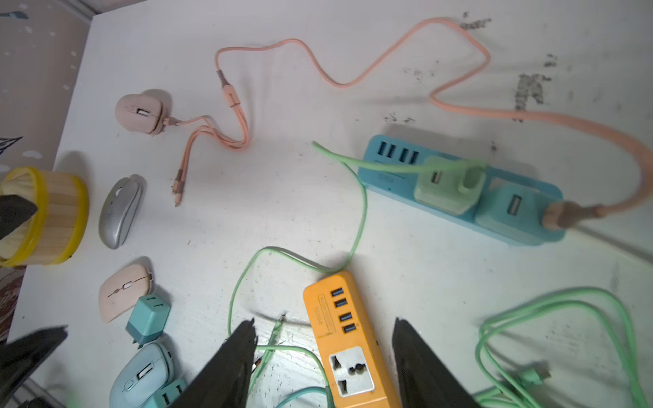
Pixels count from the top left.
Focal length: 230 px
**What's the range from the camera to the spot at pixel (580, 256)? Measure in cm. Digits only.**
18.9

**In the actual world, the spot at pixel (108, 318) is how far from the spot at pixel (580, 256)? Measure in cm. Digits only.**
56.9

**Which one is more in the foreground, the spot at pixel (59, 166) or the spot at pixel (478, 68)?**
spot at pixel (478, 68)

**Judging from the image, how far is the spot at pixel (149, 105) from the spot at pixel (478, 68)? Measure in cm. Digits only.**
46.3

